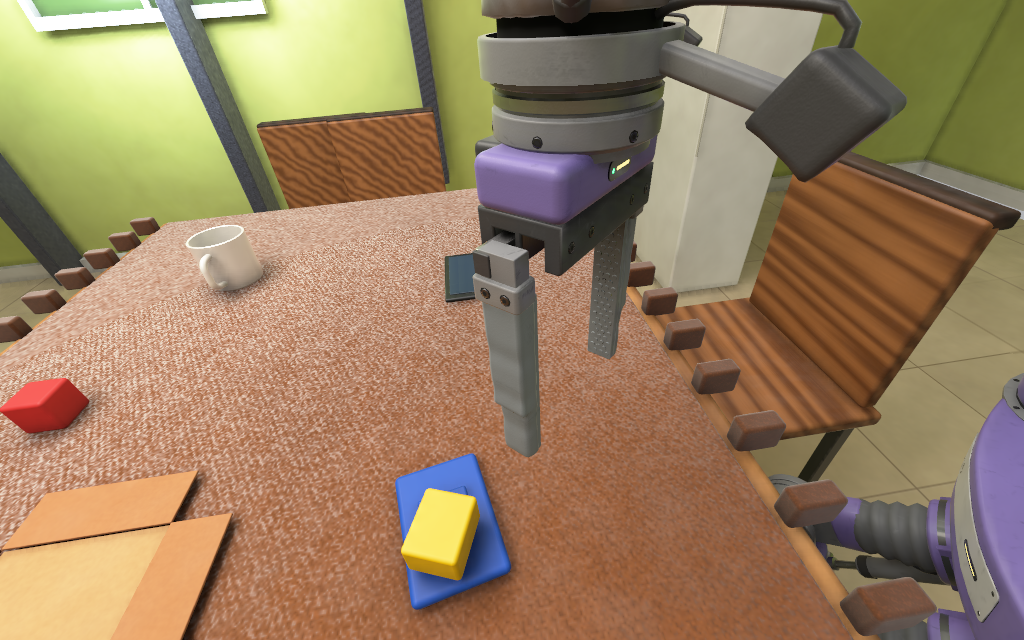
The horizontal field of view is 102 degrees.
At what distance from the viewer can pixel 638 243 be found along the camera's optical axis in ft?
7.445

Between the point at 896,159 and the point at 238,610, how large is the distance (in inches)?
164.10

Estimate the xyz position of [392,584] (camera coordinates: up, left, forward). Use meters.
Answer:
(-0.236, 0.107, 0.371)

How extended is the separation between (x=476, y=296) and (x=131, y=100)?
2981mm

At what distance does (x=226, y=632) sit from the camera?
350 millimetres

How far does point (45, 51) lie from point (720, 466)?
3217mm

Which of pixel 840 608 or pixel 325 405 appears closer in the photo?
pixel 840 608

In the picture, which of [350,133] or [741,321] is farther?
[350,133]

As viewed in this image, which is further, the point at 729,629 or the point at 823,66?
the point at 729,629

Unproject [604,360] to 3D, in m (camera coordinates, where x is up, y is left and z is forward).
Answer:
(-0.057, -0.129, 0.580)

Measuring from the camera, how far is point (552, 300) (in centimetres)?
70.2

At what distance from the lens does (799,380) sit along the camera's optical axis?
943mm

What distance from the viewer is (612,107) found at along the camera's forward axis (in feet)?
0.428

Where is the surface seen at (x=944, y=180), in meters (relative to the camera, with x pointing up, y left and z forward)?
(0.951, -2.947, 2.826)

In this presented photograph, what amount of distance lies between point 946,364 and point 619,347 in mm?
1747

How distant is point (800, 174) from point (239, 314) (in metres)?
0.832

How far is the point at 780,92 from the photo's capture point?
105 millimetres

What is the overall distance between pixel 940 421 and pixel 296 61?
3102 mm

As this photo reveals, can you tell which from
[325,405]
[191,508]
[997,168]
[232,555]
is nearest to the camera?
[232,555]

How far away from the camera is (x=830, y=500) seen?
38.0cm

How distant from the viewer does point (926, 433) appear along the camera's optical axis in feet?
4.337

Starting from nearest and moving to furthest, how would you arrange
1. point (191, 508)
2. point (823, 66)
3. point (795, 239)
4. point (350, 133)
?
point (823, 66)
point (191, 508)
point (795, 239)
point (350, 133)

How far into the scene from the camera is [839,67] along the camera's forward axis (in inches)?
3.79
